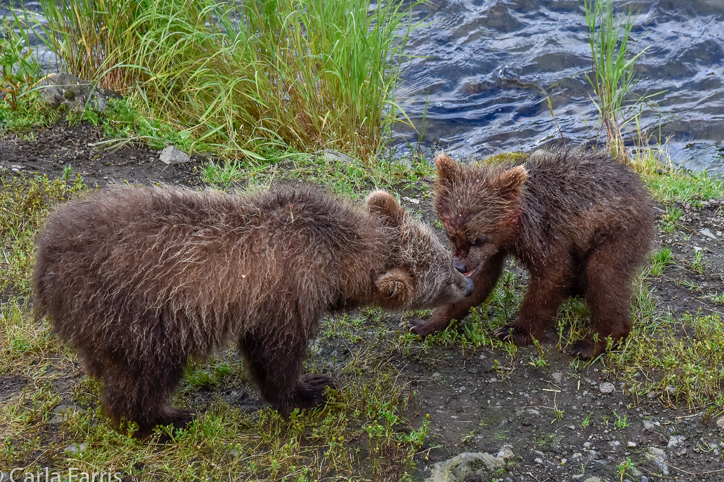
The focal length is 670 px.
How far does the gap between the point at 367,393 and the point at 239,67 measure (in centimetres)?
462

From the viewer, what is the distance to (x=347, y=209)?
14.8ft

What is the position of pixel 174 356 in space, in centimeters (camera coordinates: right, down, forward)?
(-110, 68, 393)

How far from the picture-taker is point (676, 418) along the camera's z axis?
14.5 feet

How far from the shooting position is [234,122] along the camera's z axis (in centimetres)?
809

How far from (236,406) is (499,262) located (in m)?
2.30

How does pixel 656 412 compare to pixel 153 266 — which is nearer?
pixel 153 266

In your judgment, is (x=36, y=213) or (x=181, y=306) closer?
(x=181, y=306)

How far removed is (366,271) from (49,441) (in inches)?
87.7

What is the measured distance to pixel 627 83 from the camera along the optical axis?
8.69 meters

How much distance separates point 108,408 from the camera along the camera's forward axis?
404cm

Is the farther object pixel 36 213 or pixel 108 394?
pixel 36 213

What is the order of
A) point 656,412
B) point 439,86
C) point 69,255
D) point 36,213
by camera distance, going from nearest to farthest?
point 69,255 < point 656,412 < point 36,213 < point 439,86

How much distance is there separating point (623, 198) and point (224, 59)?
4970 millimetres

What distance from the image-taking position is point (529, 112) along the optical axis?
11105 millimetres

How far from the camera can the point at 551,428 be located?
4.42 meters

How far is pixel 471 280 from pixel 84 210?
8.77 feet

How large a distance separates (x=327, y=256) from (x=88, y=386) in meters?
1.94

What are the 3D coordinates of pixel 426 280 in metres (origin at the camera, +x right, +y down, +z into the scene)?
(0.45, 0.28, 4.67)

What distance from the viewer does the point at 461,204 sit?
4.81 m

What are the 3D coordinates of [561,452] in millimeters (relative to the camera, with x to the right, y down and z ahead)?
(1248, 1326, 4189)

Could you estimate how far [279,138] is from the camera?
7860 millimetres

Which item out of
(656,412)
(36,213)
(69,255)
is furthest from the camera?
(36,213)
